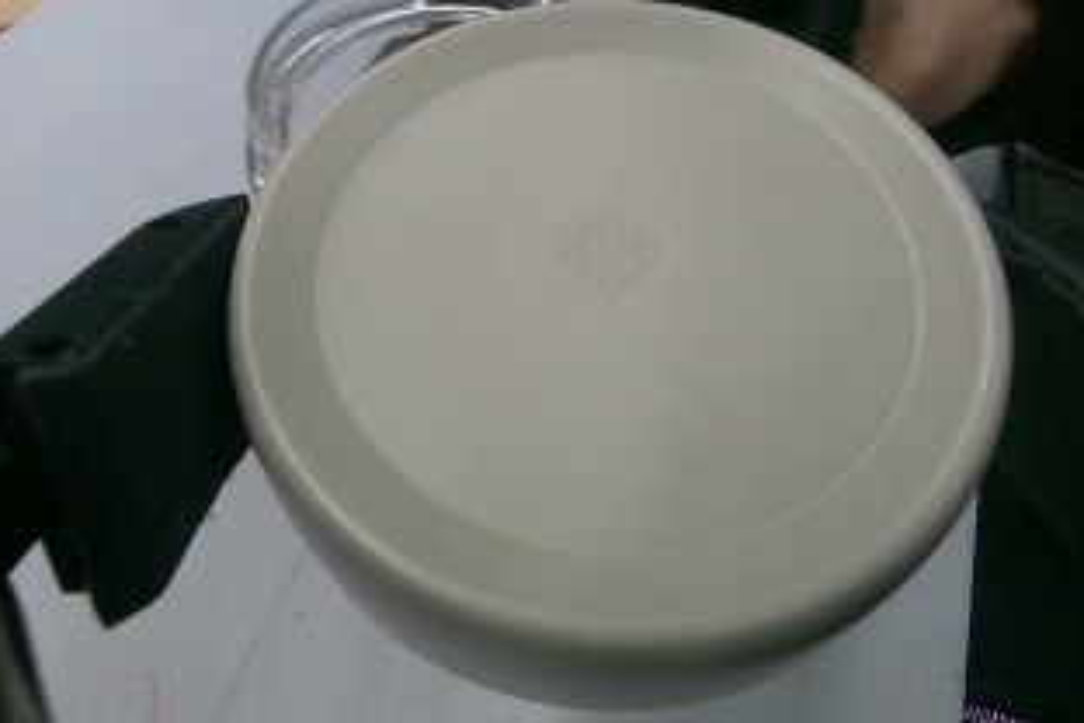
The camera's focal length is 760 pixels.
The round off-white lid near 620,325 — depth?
about 76 mm

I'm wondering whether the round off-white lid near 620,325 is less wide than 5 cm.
no

